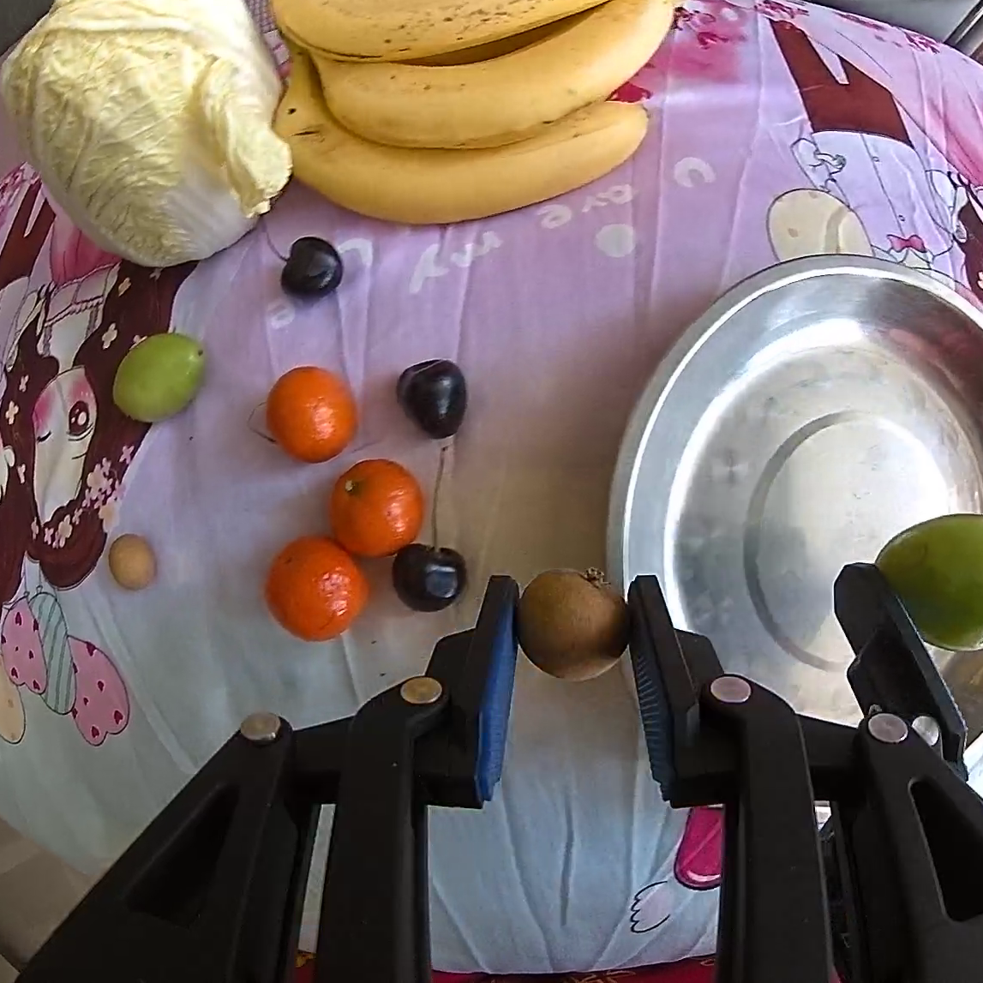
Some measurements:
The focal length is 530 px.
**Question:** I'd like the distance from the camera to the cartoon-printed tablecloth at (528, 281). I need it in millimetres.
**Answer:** Around 205 mm

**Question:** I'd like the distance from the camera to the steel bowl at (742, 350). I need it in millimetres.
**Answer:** Around 191 mm

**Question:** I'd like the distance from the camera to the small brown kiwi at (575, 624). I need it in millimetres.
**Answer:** Around 102 mm

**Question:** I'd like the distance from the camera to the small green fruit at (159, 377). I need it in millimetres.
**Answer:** Around 173 mm

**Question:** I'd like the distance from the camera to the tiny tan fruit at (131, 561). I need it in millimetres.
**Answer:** Around 171 mm

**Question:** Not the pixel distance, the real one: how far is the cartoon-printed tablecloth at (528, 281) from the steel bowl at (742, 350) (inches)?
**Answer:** Around 4 in

